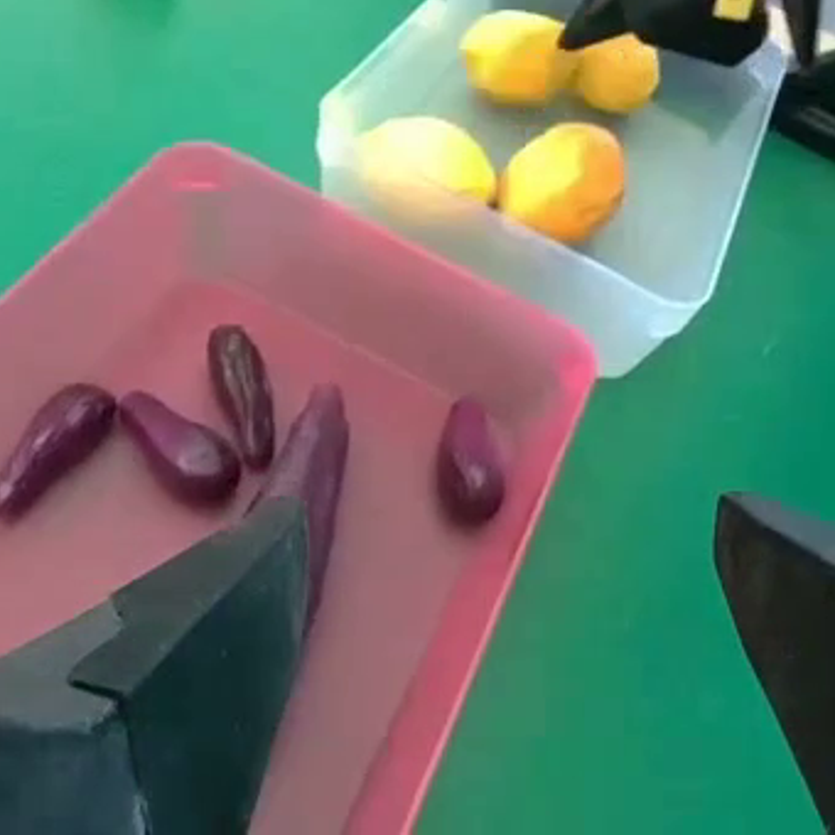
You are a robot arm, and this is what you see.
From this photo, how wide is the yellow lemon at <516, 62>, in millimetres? 65 mm
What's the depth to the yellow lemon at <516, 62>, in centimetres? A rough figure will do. 46 cm
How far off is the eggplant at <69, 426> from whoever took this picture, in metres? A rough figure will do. 0.29 m
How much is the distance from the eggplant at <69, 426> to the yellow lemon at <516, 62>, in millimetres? 320 mm
